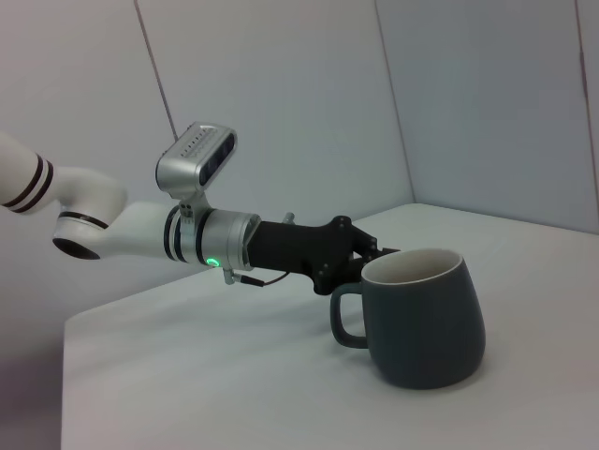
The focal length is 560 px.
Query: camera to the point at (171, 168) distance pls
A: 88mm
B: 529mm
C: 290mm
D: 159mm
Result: B
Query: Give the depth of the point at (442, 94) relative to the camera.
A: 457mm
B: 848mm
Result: B
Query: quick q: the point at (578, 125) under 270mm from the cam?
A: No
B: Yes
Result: A
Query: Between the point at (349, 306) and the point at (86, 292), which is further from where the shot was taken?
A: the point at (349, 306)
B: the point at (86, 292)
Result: B
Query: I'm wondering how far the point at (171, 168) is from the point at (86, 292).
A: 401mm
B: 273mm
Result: A
